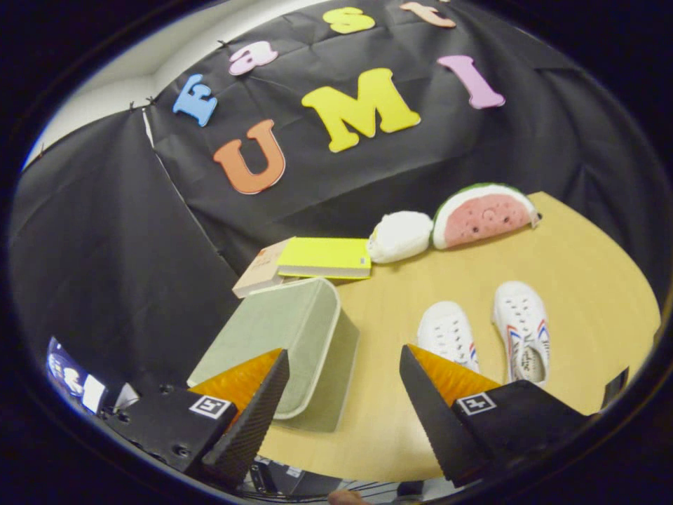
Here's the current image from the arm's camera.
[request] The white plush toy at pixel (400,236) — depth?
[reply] 53.8 centimeters
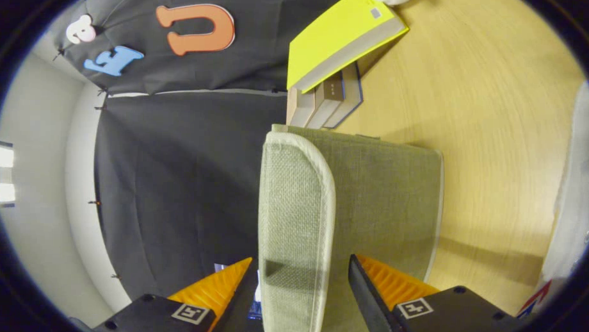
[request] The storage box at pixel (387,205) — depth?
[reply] 14.6 centimeters
